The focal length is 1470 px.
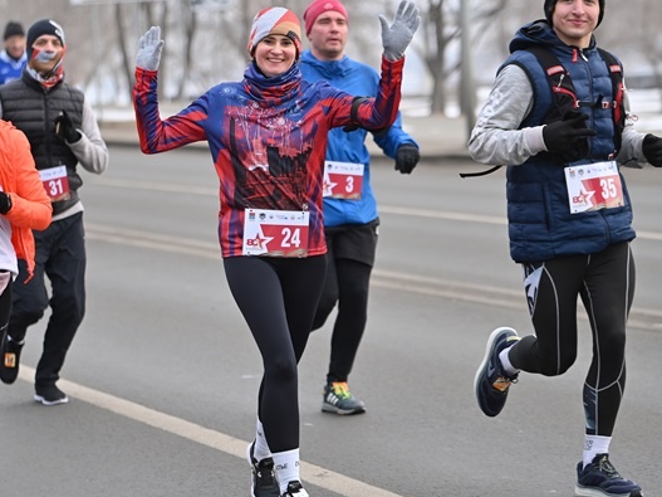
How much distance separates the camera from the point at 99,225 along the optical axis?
54.3ft

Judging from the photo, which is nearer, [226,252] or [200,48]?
[226,252]

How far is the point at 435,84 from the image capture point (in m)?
44.6

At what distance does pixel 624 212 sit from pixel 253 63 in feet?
5.16

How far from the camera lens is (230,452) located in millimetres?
6790

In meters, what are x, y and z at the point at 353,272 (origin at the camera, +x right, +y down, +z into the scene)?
(0.12, 0.12, 7.51)

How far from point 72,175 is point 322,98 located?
8.23ft

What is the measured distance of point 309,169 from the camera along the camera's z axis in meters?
5.78

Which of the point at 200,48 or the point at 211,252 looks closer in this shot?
the point at 211,252

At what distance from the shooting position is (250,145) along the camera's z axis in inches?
224

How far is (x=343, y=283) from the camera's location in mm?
7522

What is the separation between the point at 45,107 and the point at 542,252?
3152 millimetres

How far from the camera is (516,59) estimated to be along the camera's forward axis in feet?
18.9

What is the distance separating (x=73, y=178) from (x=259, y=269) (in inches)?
100

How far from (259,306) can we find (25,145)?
1120 mm

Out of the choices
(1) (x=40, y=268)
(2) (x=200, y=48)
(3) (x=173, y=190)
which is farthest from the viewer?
(2) (x=200, y=48)

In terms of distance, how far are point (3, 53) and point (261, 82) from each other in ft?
28.3

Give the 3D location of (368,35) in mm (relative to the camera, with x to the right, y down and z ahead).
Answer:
(1568, -8844, 61487)

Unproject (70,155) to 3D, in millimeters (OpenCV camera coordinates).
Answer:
(-1388, -496, 7840)

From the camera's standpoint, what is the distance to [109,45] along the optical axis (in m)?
75.9

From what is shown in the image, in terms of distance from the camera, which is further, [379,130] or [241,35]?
[241,35]

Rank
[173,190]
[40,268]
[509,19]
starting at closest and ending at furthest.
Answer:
1. [40,268]
2. [173,190]
3. [509,19]

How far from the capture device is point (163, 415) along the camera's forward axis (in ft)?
24.9
